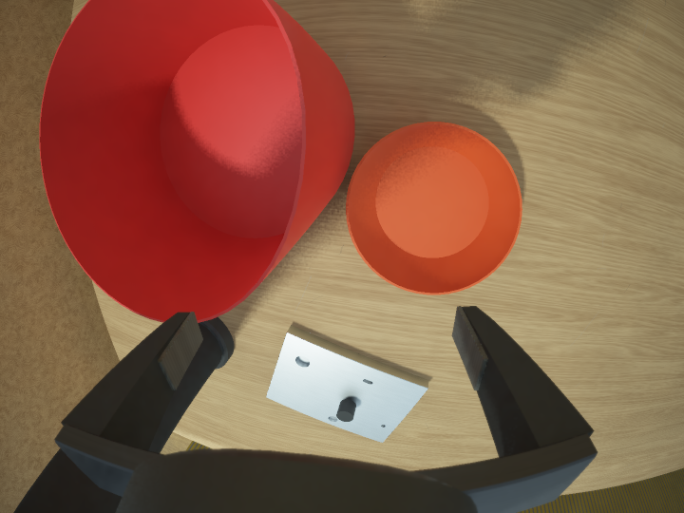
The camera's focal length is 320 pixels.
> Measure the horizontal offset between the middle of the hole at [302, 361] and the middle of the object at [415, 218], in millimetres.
221
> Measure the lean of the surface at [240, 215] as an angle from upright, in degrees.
90
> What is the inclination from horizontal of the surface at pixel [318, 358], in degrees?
0
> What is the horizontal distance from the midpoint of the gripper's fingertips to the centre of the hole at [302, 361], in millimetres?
202
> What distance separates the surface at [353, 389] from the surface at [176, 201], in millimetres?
288
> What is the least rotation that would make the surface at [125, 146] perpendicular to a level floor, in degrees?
3
